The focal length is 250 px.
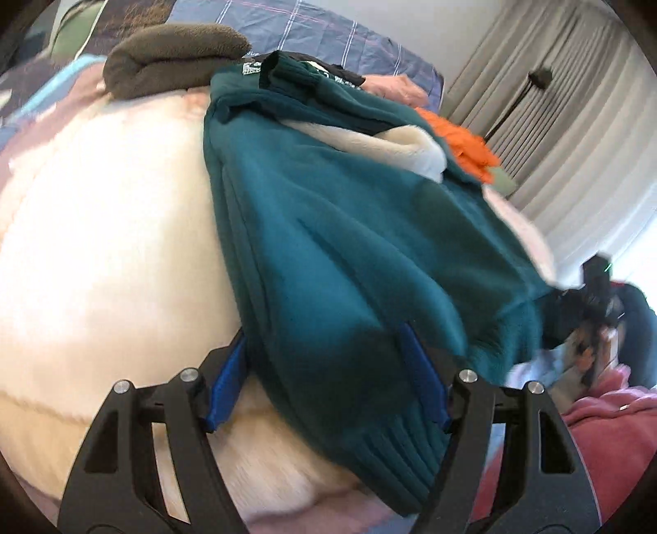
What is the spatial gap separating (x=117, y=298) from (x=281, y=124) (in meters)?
0.21

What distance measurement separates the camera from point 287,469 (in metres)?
0.08

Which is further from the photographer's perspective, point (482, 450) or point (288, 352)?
point (288, 352)

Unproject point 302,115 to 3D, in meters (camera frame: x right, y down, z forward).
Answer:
(-0.026, -0.152, 0.224)

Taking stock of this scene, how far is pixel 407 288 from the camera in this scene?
11.7 cm

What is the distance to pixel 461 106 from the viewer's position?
1.36 metres

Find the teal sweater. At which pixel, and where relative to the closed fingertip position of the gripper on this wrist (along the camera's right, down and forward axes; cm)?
[348, 254], offset (1.0, -3.9, -0.6)

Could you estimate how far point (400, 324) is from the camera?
0.11 meters

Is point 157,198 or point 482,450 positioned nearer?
point 482,450

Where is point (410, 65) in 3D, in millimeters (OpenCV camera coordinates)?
(460, -1107, 1018)

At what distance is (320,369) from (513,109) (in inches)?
71.23

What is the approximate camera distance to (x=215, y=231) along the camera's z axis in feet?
0.45

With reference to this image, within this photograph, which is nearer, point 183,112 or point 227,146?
point 227,146

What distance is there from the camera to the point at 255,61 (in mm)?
299

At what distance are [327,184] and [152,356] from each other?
0.15 m

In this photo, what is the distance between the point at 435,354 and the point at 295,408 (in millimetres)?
61

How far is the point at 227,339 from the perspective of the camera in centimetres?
10.5

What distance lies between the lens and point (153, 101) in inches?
8.27
